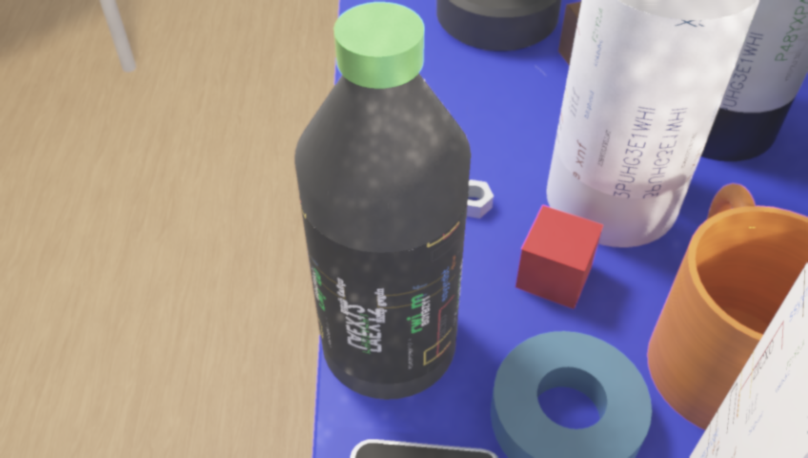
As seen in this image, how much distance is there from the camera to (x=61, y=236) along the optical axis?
1.398 m

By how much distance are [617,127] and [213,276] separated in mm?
1043

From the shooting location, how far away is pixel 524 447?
0.358 m

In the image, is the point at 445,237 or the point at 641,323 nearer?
the point at 445,237

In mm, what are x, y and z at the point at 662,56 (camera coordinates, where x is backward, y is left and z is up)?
(-357, -113, 75)

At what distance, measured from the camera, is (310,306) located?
1.301 meters

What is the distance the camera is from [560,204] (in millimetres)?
460

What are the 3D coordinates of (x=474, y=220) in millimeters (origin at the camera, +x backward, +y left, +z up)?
(-468, -41, 5)

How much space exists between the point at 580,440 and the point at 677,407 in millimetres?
59

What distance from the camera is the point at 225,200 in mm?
1450

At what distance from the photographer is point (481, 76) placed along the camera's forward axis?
1.809 ft

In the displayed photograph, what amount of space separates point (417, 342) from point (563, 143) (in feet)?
0.474

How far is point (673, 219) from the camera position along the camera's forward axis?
45.8cm

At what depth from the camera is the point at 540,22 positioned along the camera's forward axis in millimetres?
556

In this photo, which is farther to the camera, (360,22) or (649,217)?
(649,217)

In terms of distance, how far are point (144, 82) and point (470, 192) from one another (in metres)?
1.343

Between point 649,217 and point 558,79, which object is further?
point 558,79

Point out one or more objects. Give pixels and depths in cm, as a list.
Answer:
- nut (481, 194): 47.5 cm
